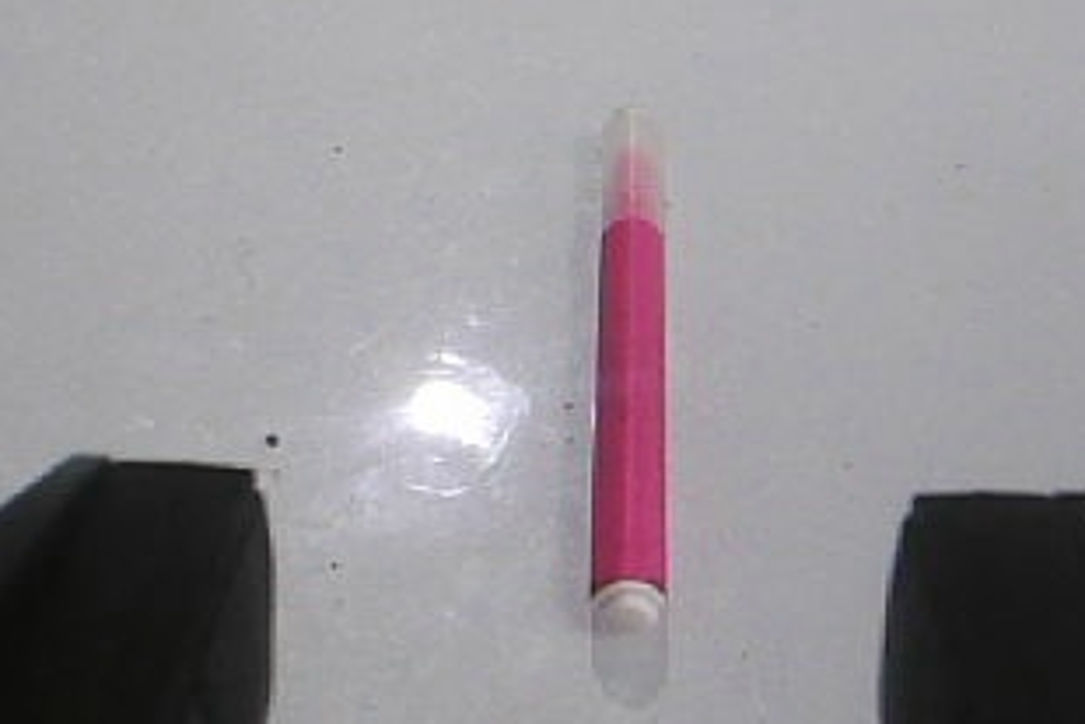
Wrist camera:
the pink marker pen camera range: 37.0cm
